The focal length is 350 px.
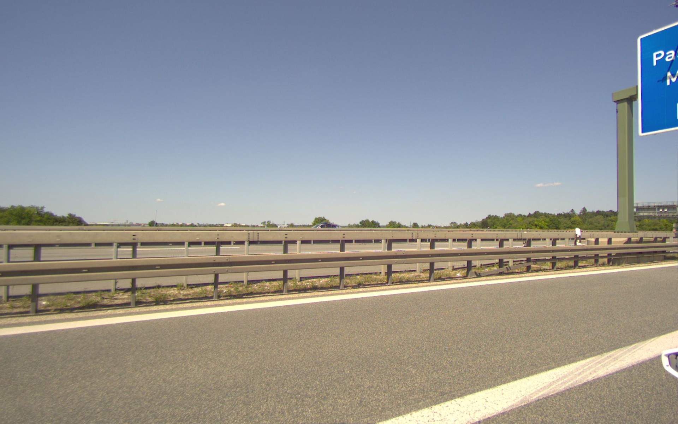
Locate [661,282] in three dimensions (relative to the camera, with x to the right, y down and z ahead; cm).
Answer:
(772, 158, 839)

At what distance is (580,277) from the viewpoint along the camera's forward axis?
29.5ft

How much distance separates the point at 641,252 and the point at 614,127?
5.38 meters

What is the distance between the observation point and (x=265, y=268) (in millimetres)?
6719

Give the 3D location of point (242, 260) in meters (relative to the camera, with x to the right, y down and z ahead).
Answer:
(-1.85, 0.83, 6.51)

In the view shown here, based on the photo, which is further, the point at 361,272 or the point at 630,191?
the point at 630,191

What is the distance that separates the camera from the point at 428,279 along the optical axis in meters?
8.67

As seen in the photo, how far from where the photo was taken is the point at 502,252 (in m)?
9.90

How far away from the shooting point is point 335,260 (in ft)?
24.4

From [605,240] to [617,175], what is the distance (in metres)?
3.92

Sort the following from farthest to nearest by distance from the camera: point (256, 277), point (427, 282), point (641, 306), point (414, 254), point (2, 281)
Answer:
point (256, 277) > point (414, 254) > point (427, 282) > point (641, 306) > point (2, 281)

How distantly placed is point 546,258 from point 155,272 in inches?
444

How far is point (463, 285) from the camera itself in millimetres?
7590

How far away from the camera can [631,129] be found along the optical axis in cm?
1484

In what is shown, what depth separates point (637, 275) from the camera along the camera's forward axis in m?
9.52

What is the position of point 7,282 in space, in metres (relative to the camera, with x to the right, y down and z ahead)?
(-4.70, 0.92, 4.90)

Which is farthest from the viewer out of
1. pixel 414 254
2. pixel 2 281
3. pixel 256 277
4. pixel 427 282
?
pixel 256 277

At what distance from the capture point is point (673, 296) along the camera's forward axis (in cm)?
689

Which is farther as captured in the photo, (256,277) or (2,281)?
(256,277)

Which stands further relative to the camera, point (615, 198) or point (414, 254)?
point (615, 198)

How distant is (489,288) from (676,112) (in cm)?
1296

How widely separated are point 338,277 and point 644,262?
1154 centimetres

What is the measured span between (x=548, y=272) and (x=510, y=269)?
1.34 metres
